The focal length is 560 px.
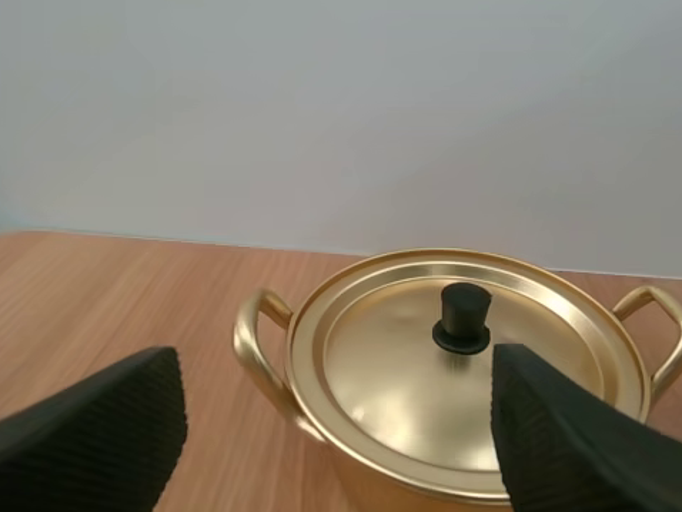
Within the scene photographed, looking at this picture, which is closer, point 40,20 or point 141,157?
point 40,20

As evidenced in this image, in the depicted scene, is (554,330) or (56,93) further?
(56,93)

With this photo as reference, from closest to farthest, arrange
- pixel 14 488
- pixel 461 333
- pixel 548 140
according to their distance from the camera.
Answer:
pixel 14 488 → pixel 461 333 → pixel 548 140

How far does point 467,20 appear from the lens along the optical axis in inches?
13.75

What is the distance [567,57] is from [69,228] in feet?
1.344

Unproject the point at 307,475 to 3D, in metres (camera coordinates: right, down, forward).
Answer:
(-0.016, 0.109, 0.284)

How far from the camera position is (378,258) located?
0.310 meters

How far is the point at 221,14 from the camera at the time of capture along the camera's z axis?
36.8 centimetres

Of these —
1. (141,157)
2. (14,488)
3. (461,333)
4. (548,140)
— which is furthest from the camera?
(141,157)

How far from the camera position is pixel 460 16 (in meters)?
0.348

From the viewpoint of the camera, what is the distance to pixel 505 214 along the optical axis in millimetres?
421

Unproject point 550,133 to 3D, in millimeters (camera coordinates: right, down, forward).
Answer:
(150, -88, 382)

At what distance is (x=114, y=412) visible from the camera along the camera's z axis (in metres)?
0.098

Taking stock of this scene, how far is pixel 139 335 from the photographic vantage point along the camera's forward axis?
1.226 ft

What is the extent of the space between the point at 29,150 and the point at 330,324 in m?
0.308

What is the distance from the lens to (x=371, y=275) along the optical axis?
30.1 cm

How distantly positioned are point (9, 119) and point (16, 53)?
0.053 meters

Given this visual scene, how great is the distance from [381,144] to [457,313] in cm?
19.6

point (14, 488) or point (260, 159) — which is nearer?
point (14, 488)

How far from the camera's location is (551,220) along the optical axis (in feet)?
1.374

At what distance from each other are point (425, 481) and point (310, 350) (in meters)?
0.082

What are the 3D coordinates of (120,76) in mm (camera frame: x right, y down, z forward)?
(-154, -127, 400)

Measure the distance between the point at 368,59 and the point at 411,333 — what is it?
0.203m
